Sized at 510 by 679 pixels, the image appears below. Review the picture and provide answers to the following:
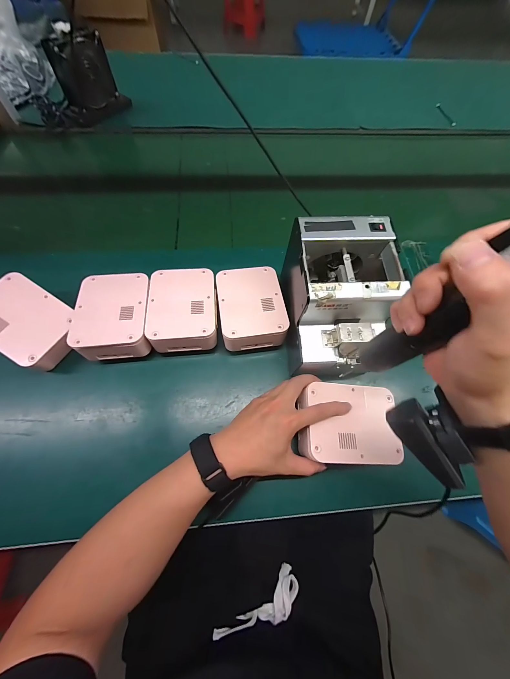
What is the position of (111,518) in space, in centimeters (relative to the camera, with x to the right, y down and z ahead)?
(-15.6, 19.5, 27.8)

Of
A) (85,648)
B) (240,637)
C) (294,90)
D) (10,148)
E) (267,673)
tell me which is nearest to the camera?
(85,648)

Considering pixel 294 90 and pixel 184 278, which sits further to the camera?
pixel 294 90

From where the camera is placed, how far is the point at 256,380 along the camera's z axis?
0.402 m

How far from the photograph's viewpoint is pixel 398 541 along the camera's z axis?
996 mm

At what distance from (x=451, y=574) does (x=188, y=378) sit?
1.163m

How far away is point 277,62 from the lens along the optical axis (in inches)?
26.35

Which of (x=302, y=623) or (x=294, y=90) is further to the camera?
(x=294, y=90)

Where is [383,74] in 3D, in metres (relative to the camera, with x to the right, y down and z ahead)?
(0.348, -0.714, 0.689)

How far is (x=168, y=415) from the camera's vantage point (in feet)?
1.258

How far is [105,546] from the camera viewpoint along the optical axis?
0.259 metres

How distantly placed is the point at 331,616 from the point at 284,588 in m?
0.065

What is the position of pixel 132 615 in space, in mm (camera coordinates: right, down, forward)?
(-165, 374, 345)

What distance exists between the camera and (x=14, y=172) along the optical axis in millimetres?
621

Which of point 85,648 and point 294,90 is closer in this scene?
point 85,648

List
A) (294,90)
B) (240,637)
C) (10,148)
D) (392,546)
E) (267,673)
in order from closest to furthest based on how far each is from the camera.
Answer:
1. (267,673)
2. (240,637)
3. (10,148)
4. (294,90)
5. (392,546)

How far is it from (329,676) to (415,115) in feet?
3.917

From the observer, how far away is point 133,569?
25.2 centimetres

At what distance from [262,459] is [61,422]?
290 millimetres

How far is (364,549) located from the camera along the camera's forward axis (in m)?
0.418

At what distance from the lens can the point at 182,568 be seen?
14.87 inches

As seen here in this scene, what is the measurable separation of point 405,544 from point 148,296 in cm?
127.8

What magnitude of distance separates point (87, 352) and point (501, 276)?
1.402ft
